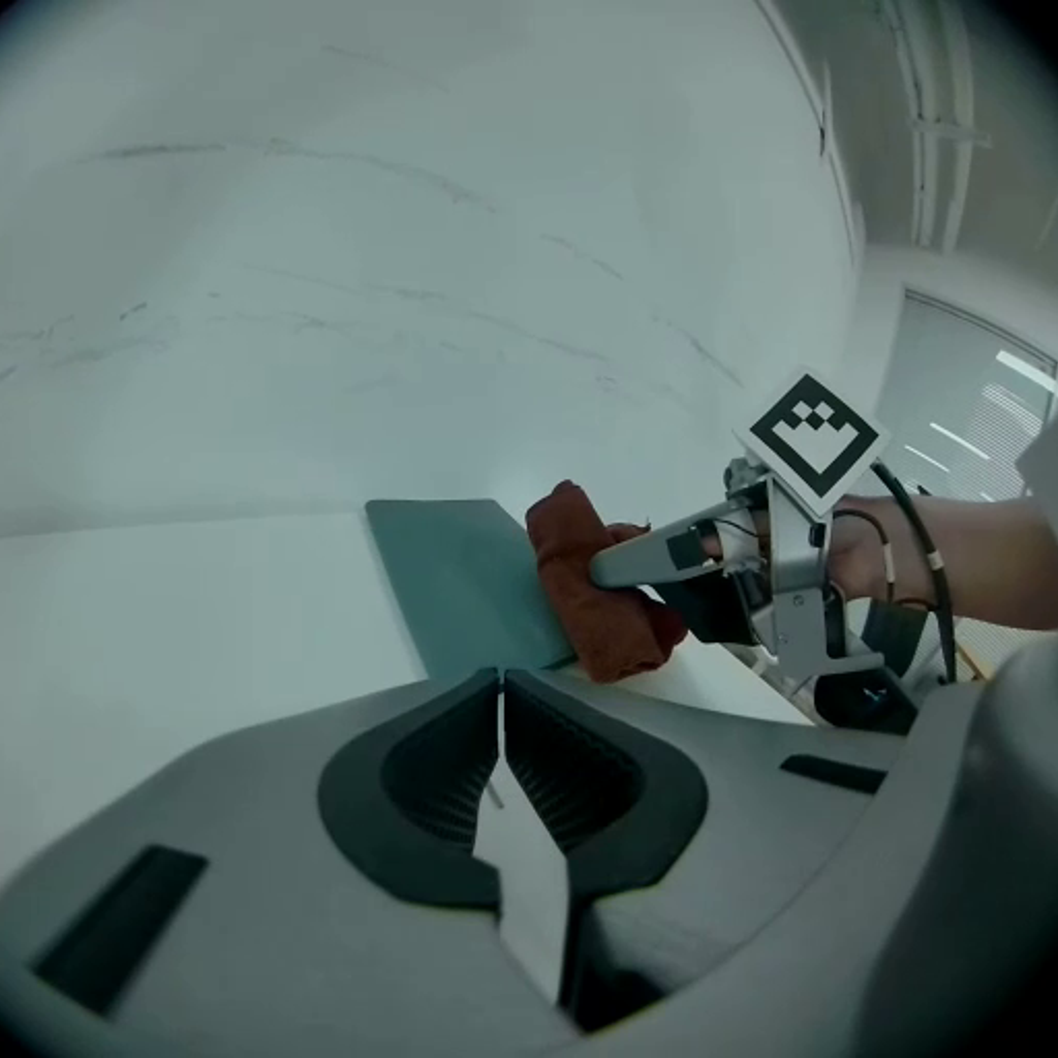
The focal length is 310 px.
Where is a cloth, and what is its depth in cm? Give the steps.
Position in the image: (589, 598)
Edges: (560, 482), (641, 672)
Size in pixels = √((641 - 560)² + (672 - 482)²) = 207 px
True size ≈ 14.5 cm
Depth = focal length · true size / size in pixels = 310 · 14.5 / 207 = 21.7 cm
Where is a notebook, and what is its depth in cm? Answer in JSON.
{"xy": [453, 583], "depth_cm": 24.0}
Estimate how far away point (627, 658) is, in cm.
18.4
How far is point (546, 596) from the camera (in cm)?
25.3
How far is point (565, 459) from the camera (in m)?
0.426
